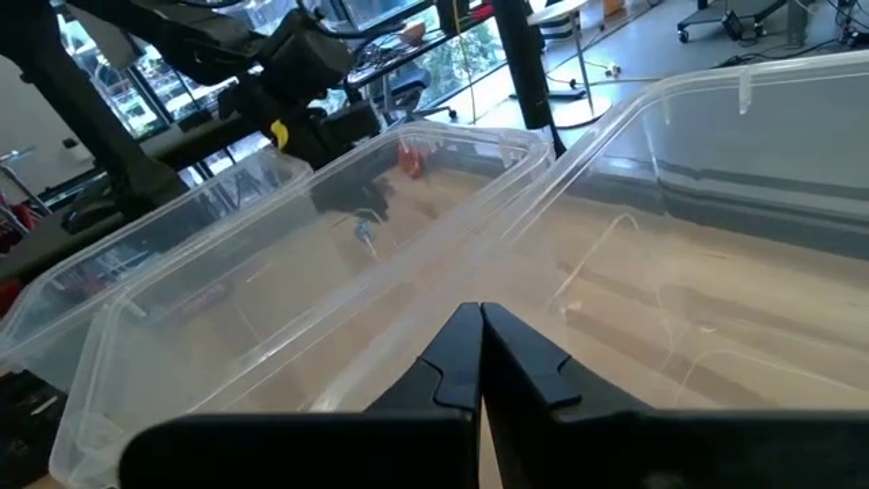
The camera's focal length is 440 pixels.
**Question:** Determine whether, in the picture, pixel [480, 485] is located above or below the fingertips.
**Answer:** In the picture, pixel [480, 485] is below the fingertips.

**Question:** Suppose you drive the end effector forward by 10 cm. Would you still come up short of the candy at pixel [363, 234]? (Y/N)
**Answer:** Y

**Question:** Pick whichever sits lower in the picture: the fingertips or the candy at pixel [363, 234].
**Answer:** The fingertips are lower in the picture.

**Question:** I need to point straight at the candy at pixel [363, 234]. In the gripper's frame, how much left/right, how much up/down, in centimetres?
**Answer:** Shift 7.9 cm to the left and 6.7 cm down.

